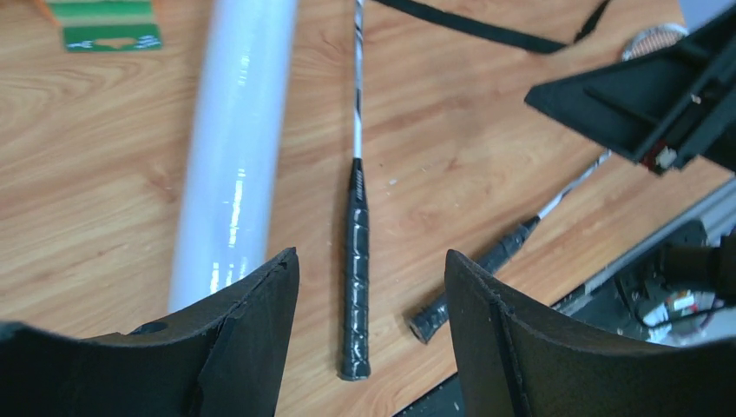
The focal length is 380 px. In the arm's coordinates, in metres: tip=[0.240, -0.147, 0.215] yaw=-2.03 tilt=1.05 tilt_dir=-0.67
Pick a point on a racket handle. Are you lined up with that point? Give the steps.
Racket handle: pixel (356, 365)
Spot straight below the gripper: (293, 255)
Gap right in the image ≈ 0.054 m
Gap up in the image ≈ -0.096 m
Image right, in the arm's axes = (cos(yaw), sin(yaw)) = (cos(-2.03), sin(-2.03)) = (-0.443, -0.896)
Image up, in the arm's axes = (-sin(yaw), cos(yaw)) = (0.896, -0.443)
Move = gap right · image right + gap up · image up = 0.054 · (-0.443, -0.896) + (-0.096) · (0.896, -0.443) = (-0.110, -0.006) m
New position = tip + move = (0.240, -0.147) + (-0.110, -0.006) = (0.130, -0.153) m
Distance to move = √((-0.110)² + (-0.006)²) = 0.110 m
Lined up (within 0.02 m)? 0.110 ≥ 0.02, so no
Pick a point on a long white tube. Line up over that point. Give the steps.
Long white tube: pixel (244, 82)
Spot straight below the gripper: (293, 255)
Gap right in the image ≈ -0.051 m
Gap up in the image ≈ 0.130 m
Image right, in the arm's axes = (cos(yaw), sin(yaw)) = (cos(-2.03), sin(-2.03)) = (-0.443, -0.896)
Image up, in the arm's axes = (-sin(yaw), cos(yaw)) = (0.896, -0.443)
Move = gap right · image right + gap up · image up = -0.051 · (-0.443, -0.896) + 0.130 · (0.896, -0.443) = (0.139, -0.012) m
New position = tip + move = (0.240, -0.147) + (0.139, -0.012) = (0.379, -0.159) m
Distance to move = √(0.139² + (-0.012)²) = 0.140 m
Lined up before moving (within 0.02 m)? 0.140 ≥ 0.02, so no
